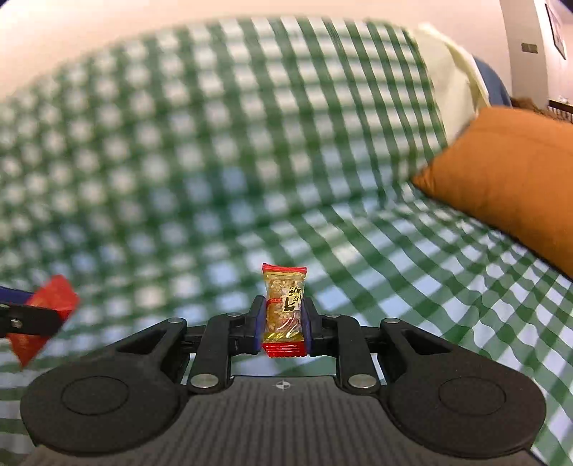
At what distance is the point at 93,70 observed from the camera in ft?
1.028

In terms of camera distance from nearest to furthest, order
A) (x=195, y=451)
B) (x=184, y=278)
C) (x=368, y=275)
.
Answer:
(x=195, y=451), (x=368, y=275), (x=184, y=278)

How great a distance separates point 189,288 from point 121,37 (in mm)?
575

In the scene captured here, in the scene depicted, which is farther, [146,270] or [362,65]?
[362,65]

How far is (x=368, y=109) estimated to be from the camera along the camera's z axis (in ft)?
1.560

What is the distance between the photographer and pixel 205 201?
42.8cm

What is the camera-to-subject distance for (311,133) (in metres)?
0.452

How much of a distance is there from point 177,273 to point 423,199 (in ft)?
1.675

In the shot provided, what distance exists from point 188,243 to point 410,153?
486 millimetres

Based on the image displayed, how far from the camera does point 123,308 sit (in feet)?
1.152

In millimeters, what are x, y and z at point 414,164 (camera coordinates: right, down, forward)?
(290, -166, 529)

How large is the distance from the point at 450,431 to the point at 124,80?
0.532m

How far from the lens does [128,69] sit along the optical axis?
0.337 meters

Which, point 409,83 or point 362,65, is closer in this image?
point 362,65

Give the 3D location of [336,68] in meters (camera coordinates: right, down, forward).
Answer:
(0.104, -0.339, 0.446)

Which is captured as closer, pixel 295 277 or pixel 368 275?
pixel 295 277

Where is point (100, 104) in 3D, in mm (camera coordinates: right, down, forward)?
(-313, -231, 335)

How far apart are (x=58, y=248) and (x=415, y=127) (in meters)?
0.768

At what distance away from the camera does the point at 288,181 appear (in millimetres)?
458

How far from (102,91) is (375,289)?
53.7 cm

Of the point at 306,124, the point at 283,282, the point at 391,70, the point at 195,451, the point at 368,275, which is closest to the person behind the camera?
the point at 195,451

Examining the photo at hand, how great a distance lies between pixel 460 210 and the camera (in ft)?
1.529

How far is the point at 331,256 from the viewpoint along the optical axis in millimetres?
397
